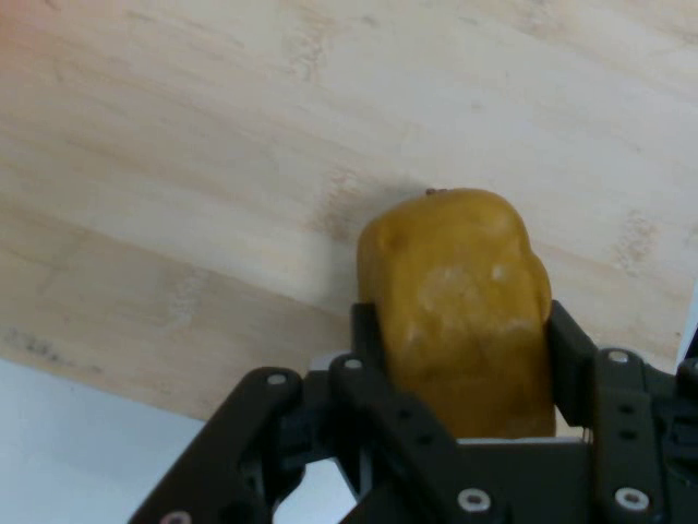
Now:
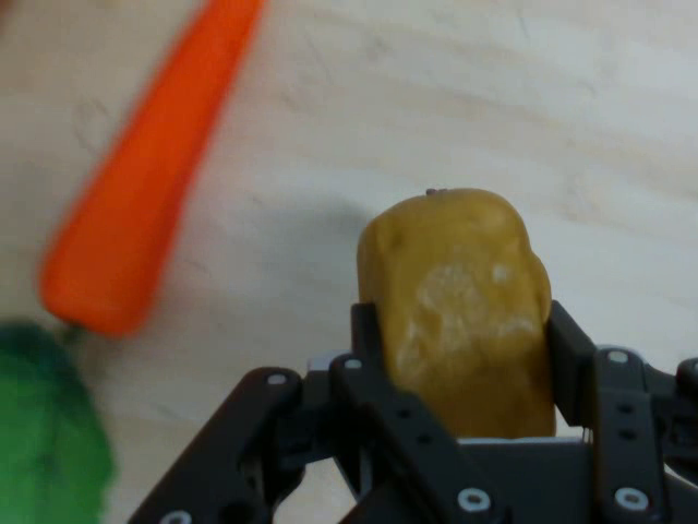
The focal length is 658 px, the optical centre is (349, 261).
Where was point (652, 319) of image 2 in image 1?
[609, 168]
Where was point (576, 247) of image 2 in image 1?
[535, 67]
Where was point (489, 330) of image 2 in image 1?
moved
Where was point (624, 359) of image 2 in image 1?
on the gripper
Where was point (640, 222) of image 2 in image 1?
[615, 52]
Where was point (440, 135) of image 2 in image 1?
out of view
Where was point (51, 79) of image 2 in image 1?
out of view
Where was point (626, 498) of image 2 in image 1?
on the gripper
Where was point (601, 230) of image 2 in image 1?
[568, 53]
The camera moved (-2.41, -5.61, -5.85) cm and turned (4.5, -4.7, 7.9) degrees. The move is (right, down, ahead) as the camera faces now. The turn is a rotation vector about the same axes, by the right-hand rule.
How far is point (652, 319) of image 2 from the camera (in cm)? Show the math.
Match in image 1: (609, 168)
Lens distortion: small
Without the rotation = (609, 168) rotated by (-4.5, 4.7, -7.9) degrees = (658, 178)
Parallax in y = 178 − 319 = -141 px
Pixels from centre = 178 − 261 = -83 px
Depth = (focal length × move down − pixels from centre × move ahead) / parallax = (658 × (-5.61) − (-83) × (-5.85)) / (-141) = (-3691.38 − 485.55) / (-141) = -4176.93 / (-141) = 29.6 cm
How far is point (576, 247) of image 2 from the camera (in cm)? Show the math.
Match in image 1: (535, 67)
Lens distortion: small
Without the rotation = (535, 67) rotated by (-4.5, 4.7, -7.9) degrees = (565, 90)
Parallax in y = 90 − 247 = -157 px
Pixels from centre = 90 − 261 = -171 px
Depth = (focal length × move down − pixels from centre × move ahead) / parallax = (658 × (-5.61) − (-171) × (-5.85)) / (-157) = (-3691.38 − 1000.35) / (-157) = -4691.73 / (-157) = 29.9 cm
